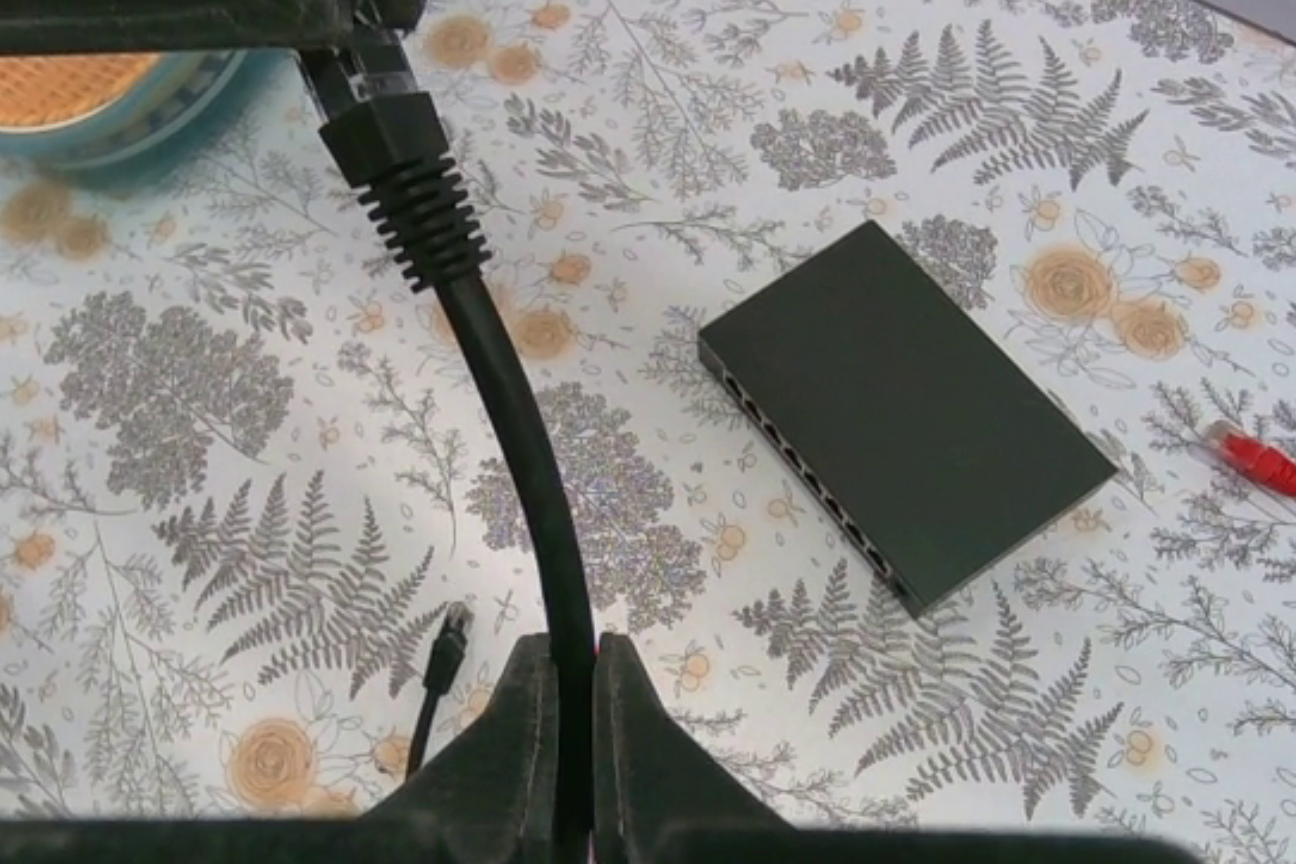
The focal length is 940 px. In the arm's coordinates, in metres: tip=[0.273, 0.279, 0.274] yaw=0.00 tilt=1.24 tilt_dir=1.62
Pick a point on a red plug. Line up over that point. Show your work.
Red plug: pixel (1261, 464)
Where the gripper would land: (581, 656)
Error right in the picture ~ 0.247 m
Error up in the picture ~ 0.133 m
Picture right, in the arm's axes = (cos(yaw), sin(yaw)) = (cos(0.00), sin(0.00)) = (1.000, 0.000)
Picture up, in the arm's axes = (-sin(yaw), cos(yaw)) = (0.000, 1.000)
Move = error right * picture right + error up * picture up = 0.247 * (1.000, 0.000) + 0.133 * (0.000, 1.000) = (0.247, 0.133) m
New position = tip + move = (0.273, 0.279) + (0.247, 0.133) = (0.520, 0.412) m
Length of the move = sqrt(0.247**2 + 0.133**2) = 0.281 m
Lined up to begin with (within 0.02 m)? 0.281 >= 0.02, so no
